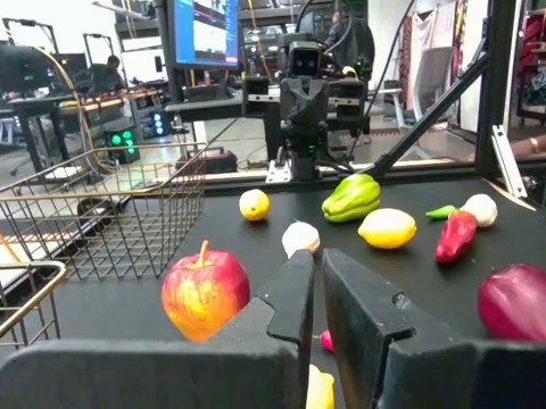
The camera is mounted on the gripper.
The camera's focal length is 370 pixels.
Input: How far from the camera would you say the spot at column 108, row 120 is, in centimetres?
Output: About 367.4 cm.
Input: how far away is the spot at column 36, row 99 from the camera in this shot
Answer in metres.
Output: About 3.226 m.
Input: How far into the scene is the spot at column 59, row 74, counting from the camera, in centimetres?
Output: About 346.4 cm.
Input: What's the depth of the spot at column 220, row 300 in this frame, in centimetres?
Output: About 31.4 cm.
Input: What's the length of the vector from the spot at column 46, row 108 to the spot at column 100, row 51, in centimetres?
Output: About 92.2 cm.
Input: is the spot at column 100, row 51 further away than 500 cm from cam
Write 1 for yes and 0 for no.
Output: 0
